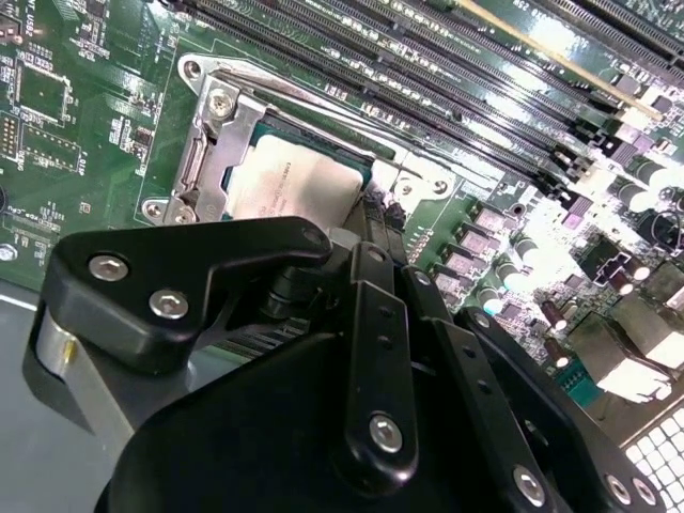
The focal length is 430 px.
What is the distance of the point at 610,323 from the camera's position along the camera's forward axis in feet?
0.583

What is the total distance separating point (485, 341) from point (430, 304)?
0.056 ft

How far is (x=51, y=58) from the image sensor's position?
138 millimetres

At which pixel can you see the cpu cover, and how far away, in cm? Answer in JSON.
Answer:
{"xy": [203, 161], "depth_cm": 14.8}

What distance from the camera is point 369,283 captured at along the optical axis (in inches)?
3.91

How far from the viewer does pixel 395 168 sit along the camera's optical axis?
148 mm

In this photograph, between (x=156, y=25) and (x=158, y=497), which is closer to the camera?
(x=158, y=497)

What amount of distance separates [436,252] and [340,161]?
0.055 metres

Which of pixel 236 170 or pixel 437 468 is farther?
pixel 236 170

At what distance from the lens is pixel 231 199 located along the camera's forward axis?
153 mm

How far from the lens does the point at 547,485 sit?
0.219 feet

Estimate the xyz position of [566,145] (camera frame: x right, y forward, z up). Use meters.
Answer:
(0.077, 0.143, 0.037)

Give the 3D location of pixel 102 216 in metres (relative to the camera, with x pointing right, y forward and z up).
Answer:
(-0.094, 0.166, 0.015)

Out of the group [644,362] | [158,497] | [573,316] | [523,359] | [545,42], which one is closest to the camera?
[158,497]

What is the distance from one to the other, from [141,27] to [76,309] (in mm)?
106

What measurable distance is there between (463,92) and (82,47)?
12.4 centimetres

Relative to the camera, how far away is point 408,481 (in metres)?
0.065

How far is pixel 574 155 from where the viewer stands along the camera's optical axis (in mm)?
140
